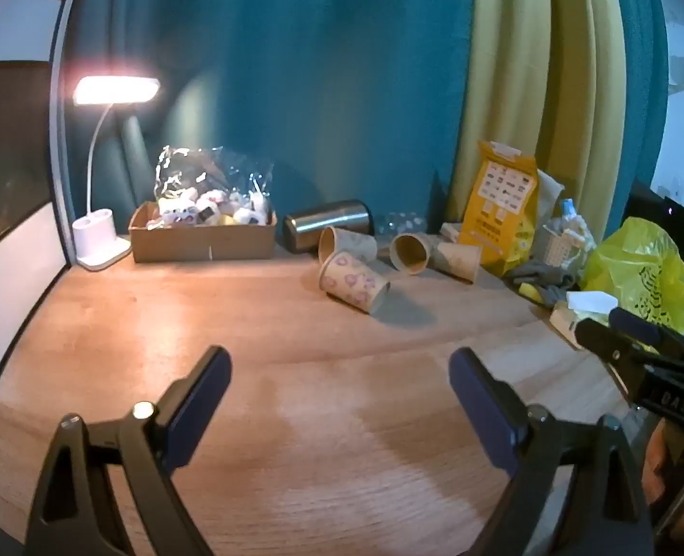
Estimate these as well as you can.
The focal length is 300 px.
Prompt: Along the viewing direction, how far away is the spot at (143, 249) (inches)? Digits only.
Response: 15.9

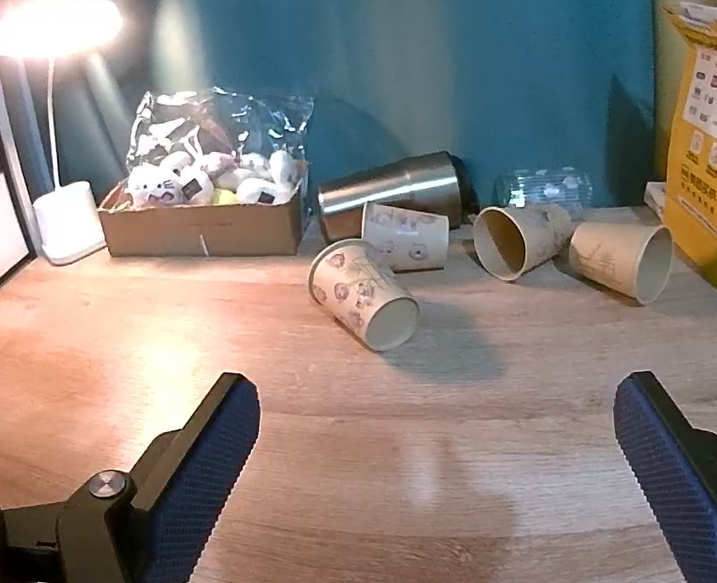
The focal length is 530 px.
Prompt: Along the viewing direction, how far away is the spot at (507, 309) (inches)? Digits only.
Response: 17.7

